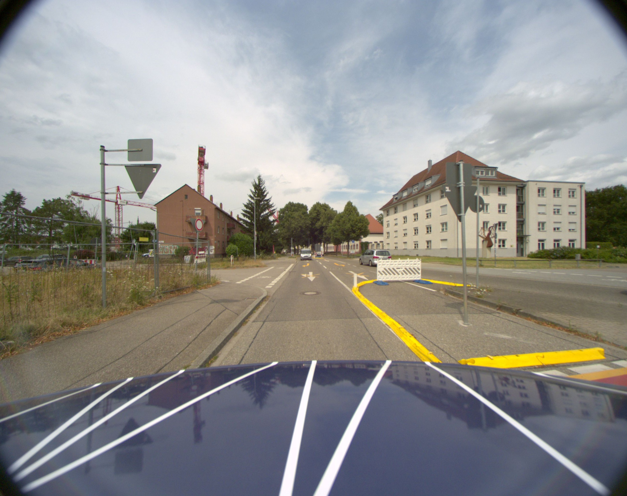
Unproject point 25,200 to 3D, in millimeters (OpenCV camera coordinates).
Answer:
(-84685, -14479, 64333)

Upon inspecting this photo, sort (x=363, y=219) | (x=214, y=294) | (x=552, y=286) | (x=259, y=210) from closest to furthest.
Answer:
(x=214, y=294), (x=552, y=286), (x=363, y=219), (x=259, y=210)

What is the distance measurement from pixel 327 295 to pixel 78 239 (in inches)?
2389

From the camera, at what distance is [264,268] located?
68.7 ft

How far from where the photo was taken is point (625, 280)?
11402 millimetres

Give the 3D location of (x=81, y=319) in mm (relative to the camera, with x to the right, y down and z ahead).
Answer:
(-4590, 1344, 4332)

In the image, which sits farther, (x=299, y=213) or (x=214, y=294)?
(x=299, y=213)

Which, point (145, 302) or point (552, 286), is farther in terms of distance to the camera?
point (552, 286)

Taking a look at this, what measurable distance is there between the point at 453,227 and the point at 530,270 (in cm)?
1811

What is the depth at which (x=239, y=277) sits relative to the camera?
14.5 metres

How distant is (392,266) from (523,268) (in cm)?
1532

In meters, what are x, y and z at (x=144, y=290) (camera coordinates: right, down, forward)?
(-4.81, 1.12, 6.23)

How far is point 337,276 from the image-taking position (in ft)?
44.5

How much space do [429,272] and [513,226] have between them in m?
29.6

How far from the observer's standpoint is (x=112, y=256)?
35185mm

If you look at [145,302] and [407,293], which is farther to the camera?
[407,293]

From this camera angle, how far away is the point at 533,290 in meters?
8.67

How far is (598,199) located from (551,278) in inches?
2968

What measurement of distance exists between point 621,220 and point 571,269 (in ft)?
207

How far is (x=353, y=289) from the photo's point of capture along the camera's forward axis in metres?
8.70

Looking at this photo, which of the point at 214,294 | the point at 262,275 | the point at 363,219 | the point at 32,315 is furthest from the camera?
the point at 363,219

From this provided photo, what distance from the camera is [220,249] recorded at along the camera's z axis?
137 ft

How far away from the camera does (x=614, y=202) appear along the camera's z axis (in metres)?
52.0
